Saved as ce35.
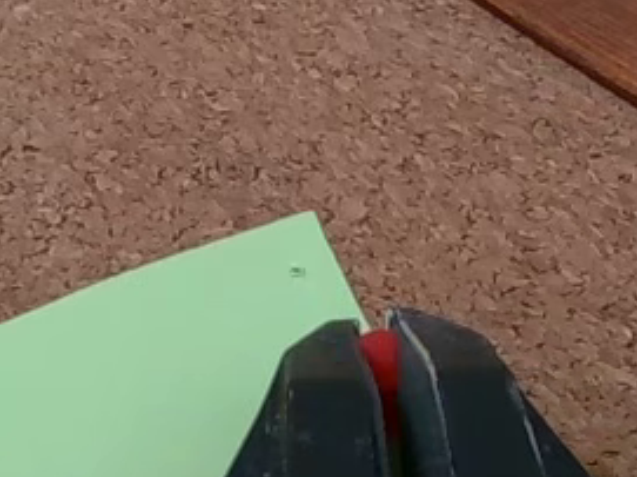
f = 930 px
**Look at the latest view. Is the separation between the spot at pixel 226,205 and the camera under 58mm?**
No

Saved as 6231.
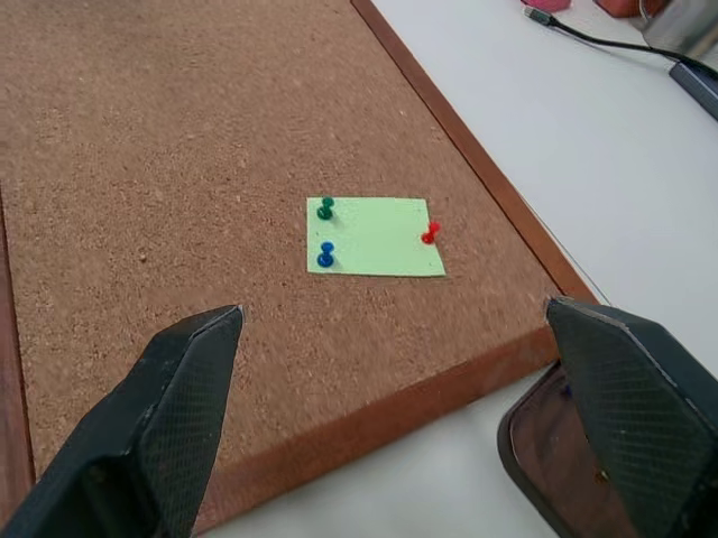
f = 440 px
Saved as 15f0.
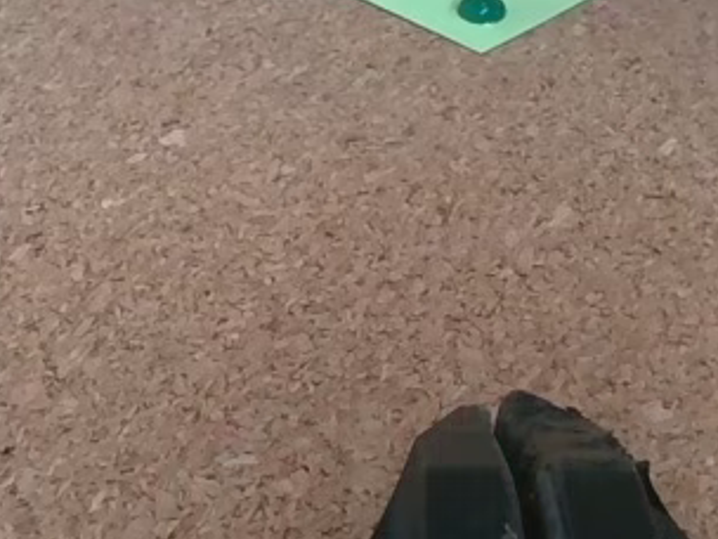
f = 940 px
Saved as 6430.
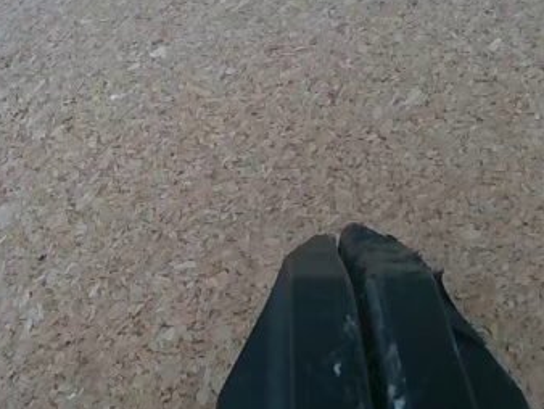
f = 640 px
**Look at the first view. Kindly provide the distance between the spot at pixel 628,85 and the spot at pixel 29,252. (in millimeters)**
84

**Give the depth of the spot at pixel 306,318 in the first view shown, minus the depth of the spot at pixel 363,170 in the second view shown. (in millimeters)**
-155

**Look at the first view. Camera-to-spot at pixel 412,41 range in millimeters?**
138

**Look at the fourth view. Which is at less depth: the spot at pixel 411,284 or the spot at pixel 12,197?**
spot at pixel 411,284

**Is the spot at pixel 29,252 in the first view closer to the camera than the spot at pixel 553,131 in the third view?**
Yes

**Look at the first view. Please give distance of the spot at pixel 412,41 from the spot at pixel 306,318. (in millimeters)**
49

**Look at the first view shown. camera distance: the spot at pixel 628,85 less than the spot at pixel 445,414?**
No

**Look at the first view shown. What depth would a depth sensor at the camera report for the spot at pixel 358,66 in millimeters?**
135

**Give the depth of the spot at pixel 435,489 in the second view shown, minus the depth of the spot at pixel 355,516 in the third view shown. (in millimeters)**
97

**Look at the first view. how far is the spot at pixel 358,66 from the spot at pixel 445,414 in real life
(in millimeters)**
72

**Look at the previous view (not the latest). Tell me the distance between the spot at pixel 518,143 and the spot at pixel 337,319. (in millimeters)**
46

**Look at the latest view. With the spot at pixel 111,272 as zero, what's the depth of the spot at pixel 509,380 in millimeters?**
-42

